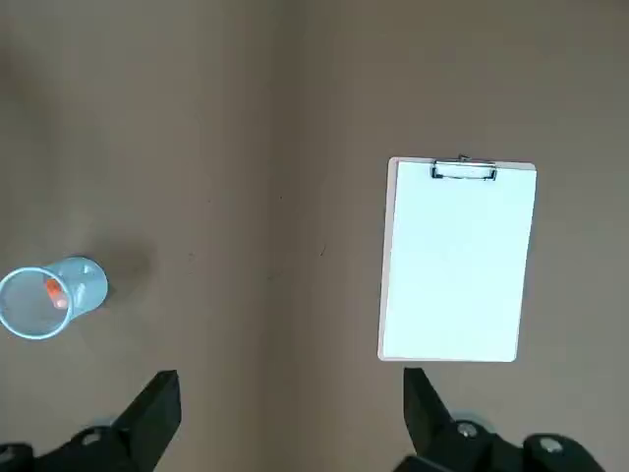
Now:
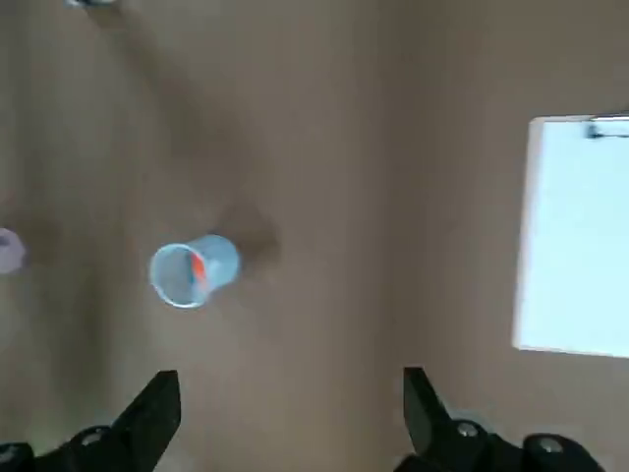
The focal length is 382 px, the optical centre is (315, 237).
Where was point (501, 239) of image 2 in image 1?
[367, 261]
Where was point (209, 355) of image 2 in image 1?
[68, 391]
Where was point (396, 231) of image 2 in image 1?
[274, 254]
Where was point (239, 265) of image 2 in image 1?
[108, 287]
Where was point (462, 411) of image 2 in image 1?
[335, 423]
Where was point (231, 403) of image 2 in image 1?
hidden
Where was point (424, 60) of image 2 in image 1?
[300, 97]
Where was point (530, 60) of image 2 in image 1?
[387, 108]
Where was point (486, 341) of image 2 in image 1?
[355, 355]
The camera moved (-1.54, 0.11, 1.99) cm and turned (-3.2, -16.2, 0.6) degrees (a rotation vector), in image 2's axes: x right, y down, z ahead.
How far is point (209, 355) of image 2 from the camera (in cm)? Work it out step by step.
In image 1: (68, 391)
Lens distortion: small
Corrected for the turn = (68, 391) rotated by (3.2, 16.2, -0.6) degrees = (205, 351)
Parallax in x = 205 - 209 = -4 px, too small to triangulate
Depth ≈ 63.9 cm
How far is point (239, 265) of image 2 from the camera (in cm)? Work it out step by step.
In image 1: (108, 287)
Lens distortion: small
Corrected for the turn = (108, 287) rotated by (3.2, 16.2, -0.6) degrees = (233, 263)
Parallax in x = 233 - 239 = -6 px, too small to triangulate
Depth ≈ 59.2 cm
